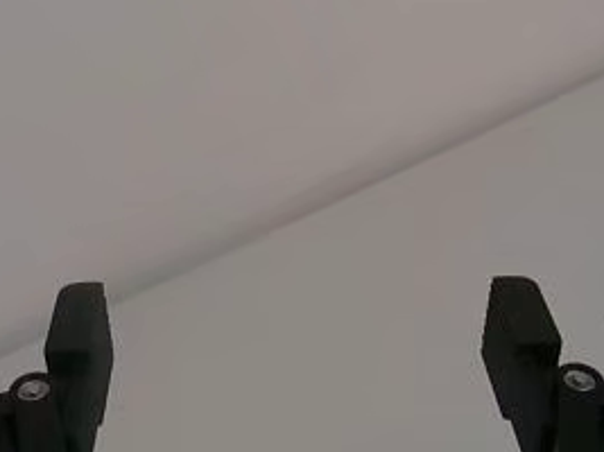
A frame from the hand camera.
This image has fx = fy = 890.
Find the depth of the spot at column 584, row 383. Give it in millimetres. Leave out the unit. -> 144
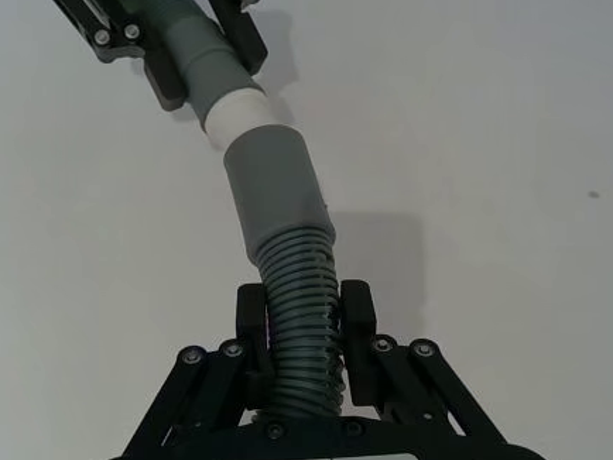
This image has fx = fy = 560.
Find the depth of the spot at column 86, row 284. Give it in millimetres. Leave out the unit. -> 252
